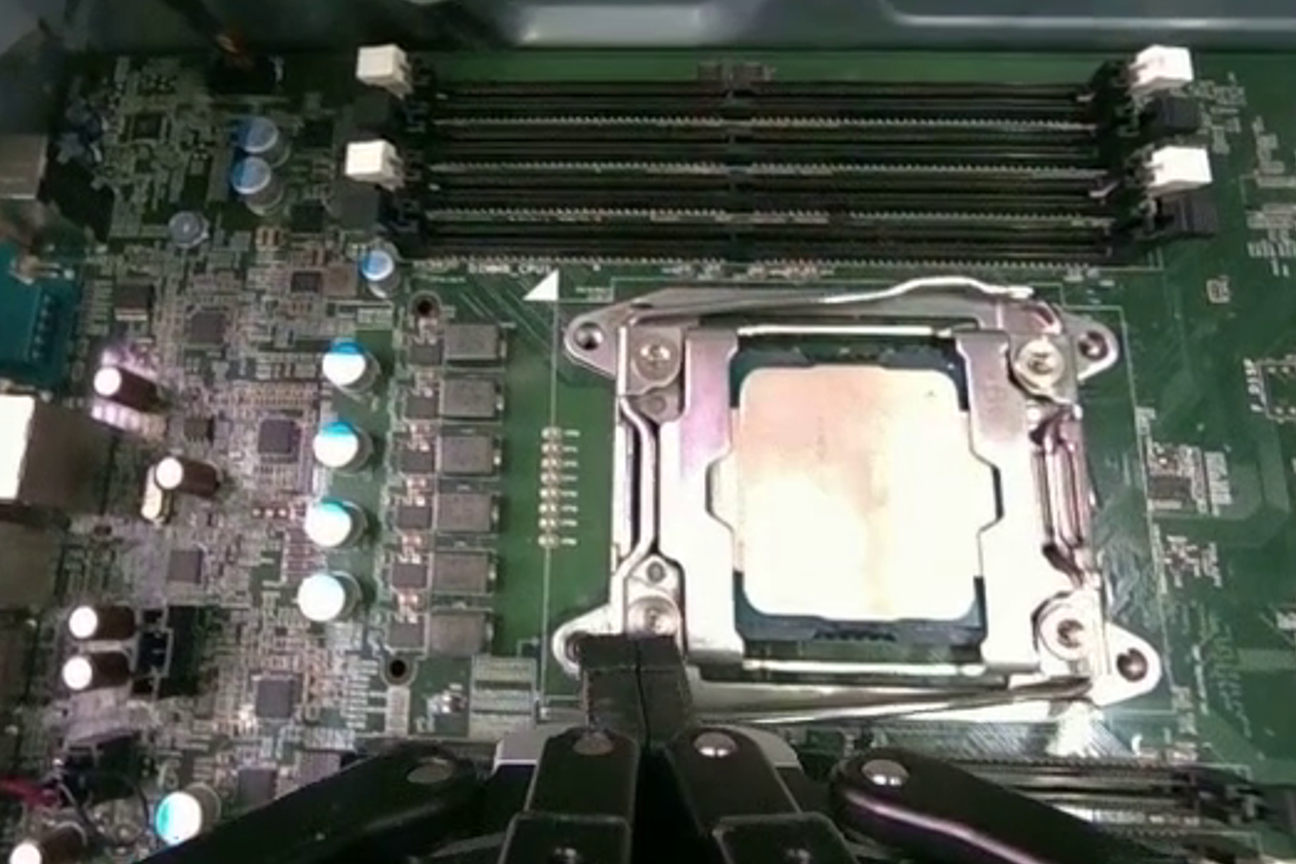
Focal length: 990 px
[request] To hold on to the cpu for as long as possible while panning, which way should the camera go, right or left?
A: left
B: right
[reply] B
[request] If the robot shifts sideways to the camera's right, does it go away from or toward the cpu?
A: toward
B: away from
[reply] A
